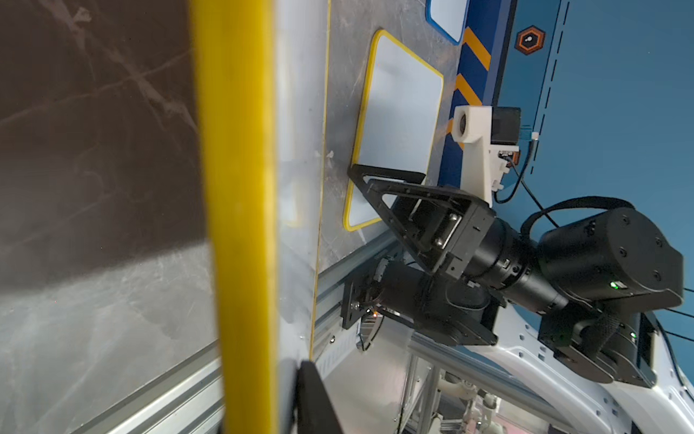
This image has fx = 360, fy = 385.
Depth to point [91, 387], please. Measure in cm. 18.1
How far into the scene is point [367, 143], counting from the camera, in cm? 41.5
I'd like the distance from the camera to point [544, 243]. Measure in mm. 360
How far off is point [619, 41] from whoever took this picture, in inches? 25.3
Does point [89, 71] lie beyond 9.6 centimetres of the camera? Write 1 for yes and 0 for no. 1
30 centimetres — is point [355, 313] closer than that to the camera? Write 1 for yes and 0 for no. 0
